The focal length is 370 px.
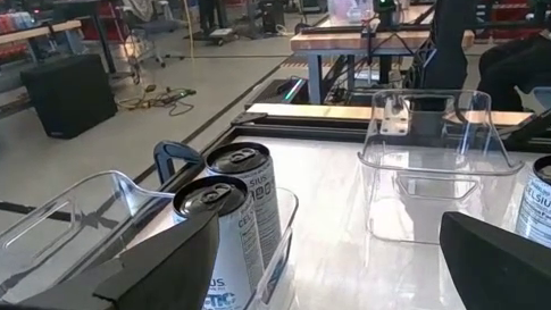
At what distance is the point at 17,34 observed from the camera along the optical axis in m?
3.241

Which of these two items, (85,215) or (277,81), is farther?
(277,81)

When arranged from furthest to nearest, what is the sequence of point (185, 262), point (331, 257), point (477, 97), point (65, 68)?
point (65, 68)
point (477, 97)
point (331, 257)
point (185, 262)

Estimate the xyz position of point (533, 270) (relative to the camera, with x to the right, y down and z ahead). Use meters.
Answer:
(0.050, 0.022, 0.067)

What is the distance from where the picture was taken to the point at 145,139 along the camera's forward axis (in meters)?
3.198

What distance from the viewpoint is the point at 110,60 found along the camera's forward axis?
4.606m

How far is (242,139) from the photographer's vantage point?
74.8cm

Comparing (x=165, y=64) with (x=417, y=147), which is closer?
(x=417, y=147)

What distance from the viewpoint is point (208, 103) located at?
3.771 metres

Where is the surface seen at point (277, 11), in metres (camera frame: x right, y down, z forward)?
(0.040, -1.959, 5.102)

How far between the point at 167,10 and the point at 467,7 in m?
5.050

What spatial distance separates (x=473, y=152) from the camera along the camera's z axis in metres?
0.582

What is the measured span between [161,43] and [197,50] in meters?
0.581

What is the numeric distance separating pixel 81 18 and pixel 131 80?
0.904 meters

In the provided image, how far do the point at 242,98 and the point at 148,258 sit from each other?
3.830 metres

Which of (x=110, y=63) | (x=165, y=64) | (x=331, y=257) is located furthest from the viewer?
(x=165, y=64)

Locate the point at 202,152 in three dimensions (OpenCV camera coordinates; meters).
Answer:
(-0.131, -0.004, 0.683)

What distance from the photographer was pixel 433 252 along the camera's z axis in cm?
40.5

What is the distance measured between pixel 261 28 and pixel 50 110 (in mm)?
2929

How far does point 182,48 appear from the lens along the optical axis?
5.281m

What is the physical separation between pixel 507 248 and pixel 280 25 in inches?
213.54

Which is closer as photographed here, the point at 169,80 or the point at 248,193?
the point at 248,193

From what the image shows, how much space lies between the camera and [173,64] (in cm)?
521.2
